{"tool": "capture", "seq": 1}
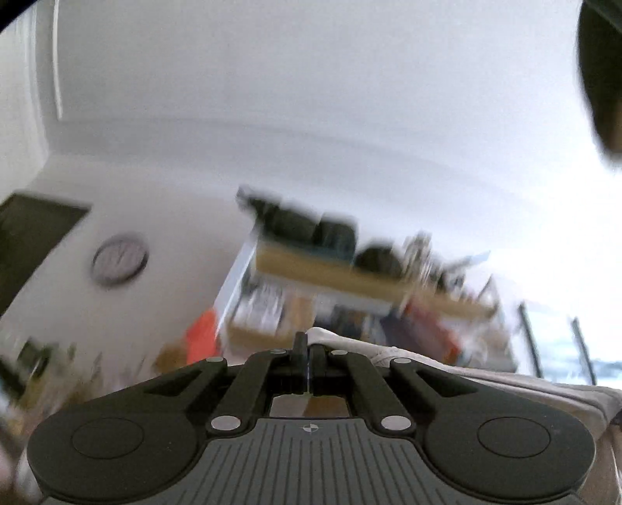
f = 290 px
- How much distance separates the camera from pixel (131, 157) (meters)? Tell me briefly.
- The camera's distance to pixel (131, 157) comes out to 1.40 meters.
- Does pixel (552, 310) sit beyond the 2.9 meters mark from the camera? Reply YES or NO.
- NO
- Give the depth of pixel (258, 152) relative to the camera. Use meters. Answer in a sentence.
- From where the picture was taken, pixel (258, 152) is about 1.32 meters away.
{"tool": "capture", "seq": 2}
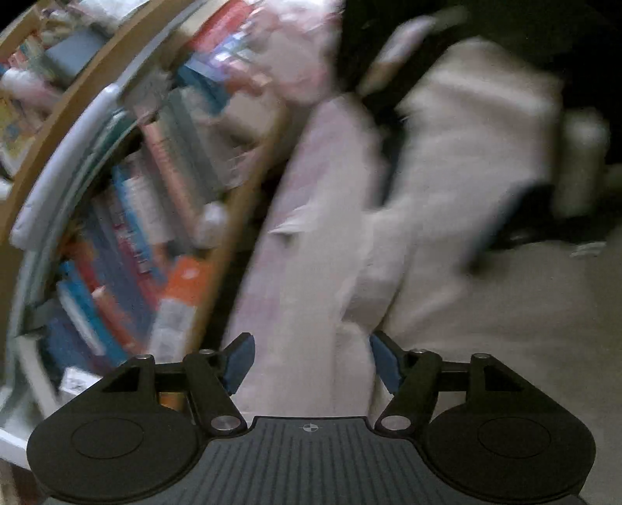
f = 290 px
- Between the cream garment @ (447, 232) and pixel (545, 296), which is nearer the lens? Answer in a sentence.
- Between pixel (545, 296) and the cream garment @ (447, 232), the one that comes first in depth is pixel (545, 296).
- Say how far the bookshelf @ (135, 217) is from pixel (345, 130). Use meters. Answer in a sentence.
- The vector from the bookshelf @ (135, 217) to pixel (345, 130) has a length of 0.29 meters.
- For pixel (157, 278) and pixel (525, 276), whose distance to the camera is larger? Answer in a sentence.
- Between pixel (157, 278) and pixel (525, 276), the object deeper in the scene is pixel (157, 278).
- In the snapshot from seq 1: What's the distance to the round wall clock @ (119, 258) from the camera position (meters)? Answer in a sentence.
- Measured from the camera, the round wall clock @ (119, 258) is 1.09 meters away.
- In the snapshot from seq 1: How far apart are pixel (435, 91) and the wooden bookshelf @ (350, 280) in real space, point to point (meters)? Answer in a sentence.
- The real-world distance between pixel (435, 91) and the wooden bookshelf @ (350, 280) is approximately 0.90 meters.
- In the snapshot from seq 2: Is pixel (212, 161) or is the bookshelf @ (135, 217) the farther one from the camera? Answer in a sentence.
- Checking pixel (212, 161) against the bookshelf @ (135, 217), the farther from the camera turns out to be pixel (212, 161).
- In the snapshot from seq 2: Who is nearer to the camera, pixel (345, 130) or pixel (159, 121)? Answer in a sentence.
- Comparing pixel (345, 130) with pixel (159, 121), the nearer to the camera is pixel (345, 130).
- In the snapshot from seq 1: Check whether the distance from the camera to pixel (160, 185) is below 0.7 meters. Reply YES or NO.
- NO
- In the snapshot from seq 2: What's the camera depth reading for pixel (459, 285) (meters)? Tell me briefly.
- Pixel (459, 285) is at a depth of 0.14 meters.
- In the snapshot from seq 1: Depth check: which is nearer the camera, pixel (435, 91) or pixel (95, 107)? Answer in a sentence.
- Between pixel (435, 91) and pixel (95, 107), the one closer to the camera is pixel (435, 91).
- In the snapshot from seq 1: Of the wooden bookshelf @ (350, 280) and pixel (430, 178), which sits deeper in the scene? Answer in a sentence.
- In terms of distance to the camera, between the wooden bookshelf @ (350, 280) and pixel (430, 178) the larger belongs to pixel (430, 178).
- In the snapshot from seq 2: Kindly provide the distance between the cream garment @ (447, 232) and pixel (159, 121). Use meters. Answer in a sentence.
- The distance from the cream garment @ (447, 232) to pixel (159, 121) is 0.42 meters.
